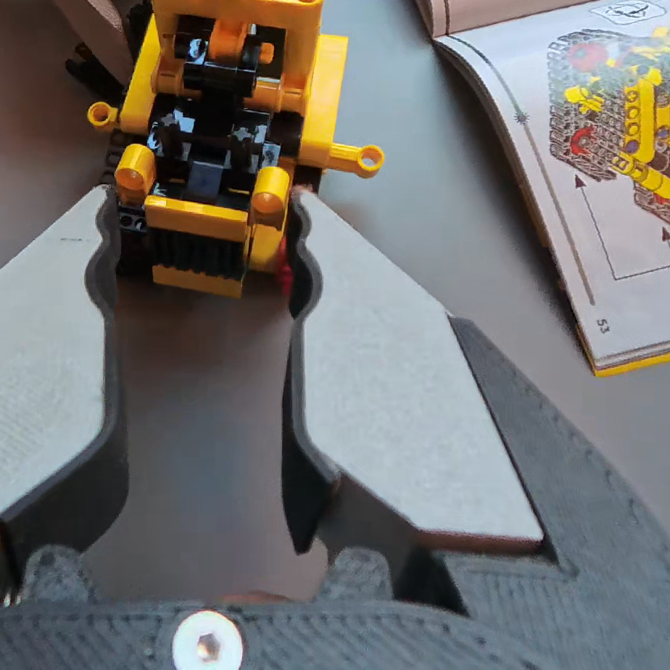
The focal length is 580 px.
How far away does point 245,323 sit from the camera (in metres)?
0.170

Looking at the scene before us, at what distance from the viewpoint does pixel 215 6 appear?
4.69 inches

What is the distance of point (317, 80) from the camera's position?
0.485 feet

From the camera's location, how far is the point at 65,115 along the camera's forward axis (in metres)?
0.179

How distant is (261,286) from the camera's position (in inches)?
6.85

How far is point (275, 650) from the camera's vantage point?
54mm

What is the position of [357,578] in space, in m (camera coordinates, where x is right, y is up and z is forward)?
(0.001, -0.023, 0.064)

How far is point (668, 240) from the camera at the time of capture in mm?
184

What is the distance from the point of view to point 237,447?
0.531ft
